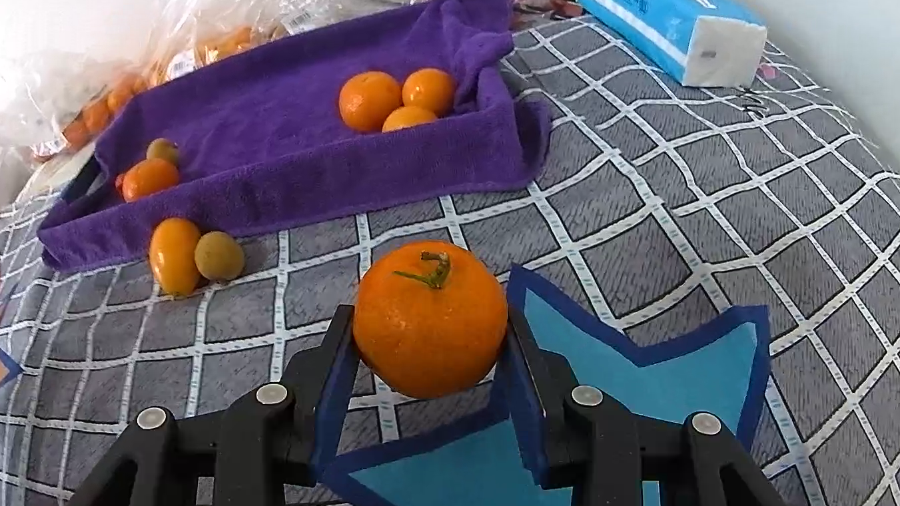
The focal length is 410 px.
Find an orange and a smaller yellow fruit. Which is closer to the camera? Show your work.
Orange: pixel (430, 311), depth ~ 9.6 cm
Smaller yellow fruit: pixel (220, 257), depth ~ 17.7 cm
Depths: 9.6 < 17.7
Answer: orange
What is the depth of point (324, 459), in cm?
6.8
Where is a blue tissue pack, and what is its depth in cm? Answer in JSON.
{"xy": [701, 37], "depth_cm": 19.9}
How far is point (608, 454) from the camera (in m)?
0.058
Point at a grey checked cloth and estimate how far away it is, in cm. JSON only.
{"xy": [727, 226], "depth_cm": 14.9}
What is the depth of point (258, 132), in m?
0.276
